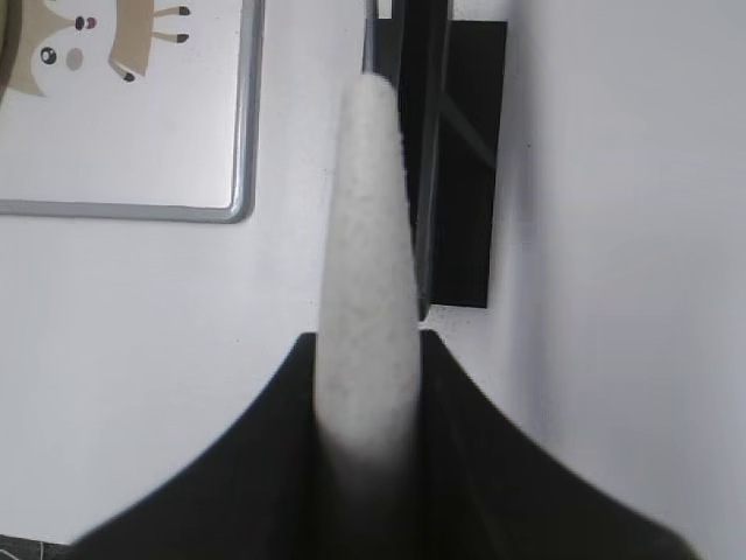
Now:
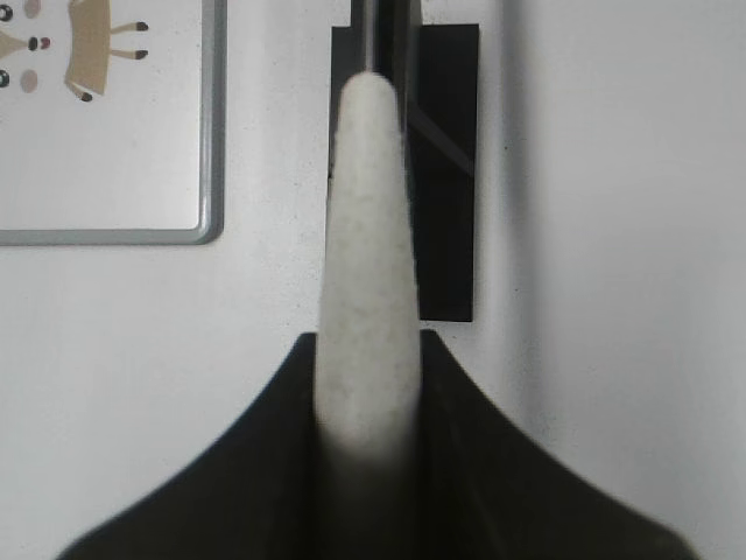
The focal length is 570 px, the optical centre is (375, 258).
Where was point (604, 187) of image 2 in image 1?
[621, 185]
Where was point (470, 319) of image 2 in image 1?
[485, 305]
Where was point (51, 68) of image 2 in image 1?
[96, 47]
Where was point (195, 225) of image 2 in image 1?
[227, 205]
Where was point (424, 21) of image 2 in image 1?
[455, 17]
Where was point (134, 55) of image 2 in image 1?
[176, 38]
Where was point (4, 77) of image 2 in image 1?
[50, 54]
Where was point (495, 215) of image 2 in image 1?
[514, 208]
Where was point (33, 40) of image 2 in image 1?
[79, 19]
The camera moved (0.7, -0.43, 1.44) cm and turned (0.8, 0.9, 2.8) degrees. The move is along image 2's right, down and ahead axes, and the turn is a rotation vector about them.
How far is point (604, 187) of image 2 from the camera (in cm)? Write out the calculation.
Match in image 1: (621, 185)
Lens distortion: small
Without the rotation = (621, 185) rotated by (-0.8, -0.9, -2.8) degrees = (606, 182)
Parallax in y = 182 - 187 = -5 px, too small to triangulate
Estimated depth ~ 29.6 cm
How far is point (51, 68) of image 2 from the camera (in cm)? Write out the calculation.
Match in image 1: (96, 47)
Lens distortion: small
Without the rotation = (96, 47) rotated by (-0.8, -0.9, -2.8) degrees = (76, 68)
Parallax in x = 76 - 51 = 25 px
Pixels from centre = 76 - 375 = -299 px
Depth = (focal length * move right - pixels from centre * move ahead) / parallax = (570 * 0.7 - (-299) * 1.44) / 25 = (399 - (-430.56)) / 25 = 829.56 / 25 = 33.2 cm
